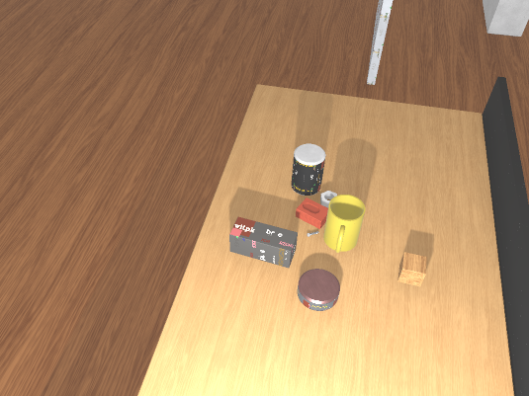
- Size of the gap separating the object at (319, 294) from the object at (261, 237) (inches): 1.7
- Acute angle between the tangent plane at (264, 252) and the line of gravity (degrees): 0
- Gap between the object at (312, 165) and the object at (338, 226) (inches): 4.1
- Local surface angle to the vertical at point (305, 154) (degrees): 90
